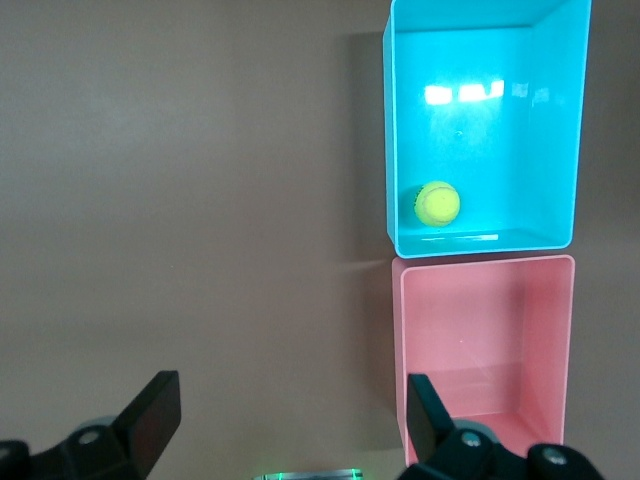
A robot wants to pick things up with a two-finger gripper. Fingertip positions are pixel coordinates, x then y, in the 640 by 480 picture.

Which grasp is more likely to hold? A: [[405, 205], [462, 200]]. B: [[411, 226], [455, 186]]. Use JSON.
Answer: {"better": "A", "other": "blocked"}

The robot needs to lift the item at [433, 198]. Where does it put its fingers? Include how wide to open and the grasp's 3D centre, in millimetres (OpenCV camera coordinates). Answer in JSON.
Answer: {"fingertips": [[407, 199], [460, 206]], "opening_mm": 81, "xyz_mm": [165, -57, 570]}

